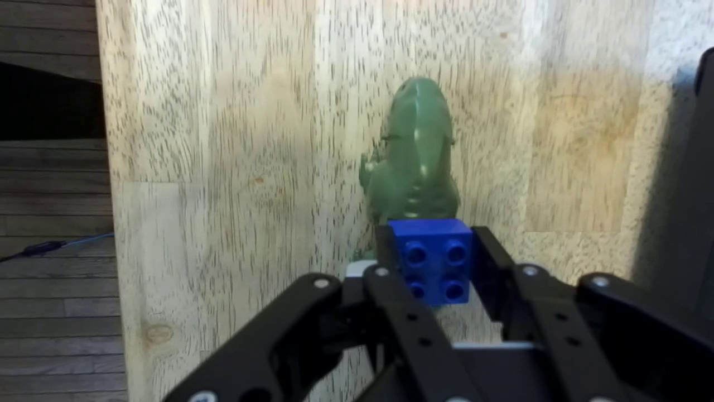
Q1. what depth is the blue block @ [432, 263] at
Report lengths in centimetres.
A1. 16.2 cm from the camera.

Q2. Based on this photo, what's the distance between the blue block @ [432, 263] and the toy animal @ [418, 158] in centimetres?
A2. Somewhere around 4.8 cm.

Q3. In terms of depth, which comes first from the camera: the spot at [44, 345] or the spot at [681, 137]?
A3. Going with the spot at [681, 137].

